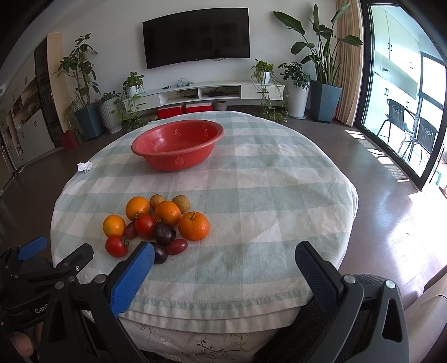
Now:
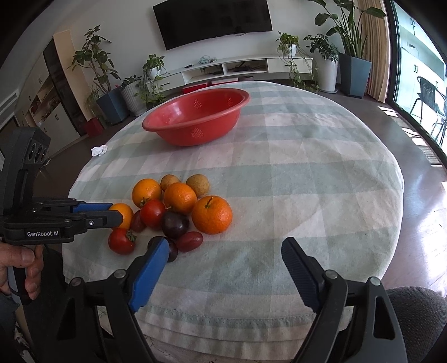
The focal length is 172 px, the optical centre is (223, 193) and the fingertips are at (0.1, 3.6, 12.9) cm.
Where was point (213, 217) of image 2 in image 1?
[196, 227]
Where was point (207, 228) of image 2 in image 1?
[192, 235]
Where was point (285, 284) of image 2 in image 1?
[253, 276]
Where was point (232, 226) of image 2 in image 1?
[209, 236]
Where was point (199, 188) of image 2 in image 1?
[182, 206]
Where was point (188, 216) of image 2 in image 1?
[175, 227]
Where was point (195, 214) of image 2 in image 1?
[182, 226]
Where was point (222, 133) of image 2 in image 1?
[199, 161]
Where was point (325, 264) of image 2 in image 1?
[282, 261]
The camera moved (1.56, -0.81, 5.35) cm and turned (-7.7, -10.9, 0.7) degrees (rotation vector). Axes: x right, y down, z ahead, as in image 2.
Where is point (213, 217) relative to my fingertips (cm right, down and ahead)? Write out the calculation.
In image 1: (196, 227)
Lens distortion: small
Without the rotation = (196, 227) rotated by (7.7, 10.9, -0.7) degrees = (229, 203)
Parallax in x = 229 - 213 = 16 px
Pixels from centre = 229 - 223 = 6 px
Depth = (focal length × move right - pixels from centre × move ahead) / parallax = (172 × 1.56 - 6 × 5.35) / 16 = (268.32 - 32.1) / 16 = 236.22 / 16 = 14.8 cm
Right of the camera = (x - centre x) × depth / focal length = (213 - 223) × 14.8 / 172 = -0.9 cm
Down from the camera = (y - centre y) × depth / focal length = (217 - 193) × 14.8 / 172 = 2.1 cm
Offset = (right, down, depth) - fingertips = (-0.9, 2.1, 14.8) - (0.1, 3.6, 12.9) = (-1.0, -1.5, 1.9) cm
Would the fingertips close on that exact spot? no
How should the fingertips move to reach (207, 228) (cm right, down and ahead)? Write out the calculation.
In image 1: (192, 235)
Lens distortion: too large to triangulate
Estimated depth ≈ 15.3 cm
Right of the camera = (x - centre x) × depth / focal length = (207 - 223) × 15.3 / 172 = -1.4 cm
Down from the camera = (y - centre y) × depth / focal length = (228 - 193) × 15.3 / 172 = 3.1 cm
Offset = (right, down, depth) - fingertips = (-1.4, 3.1, 15.3) - (0.1, 3.6, 12.9) = (-1.5, -0.5, 2.4) cm
Would the fingertips close on that exact spot? no
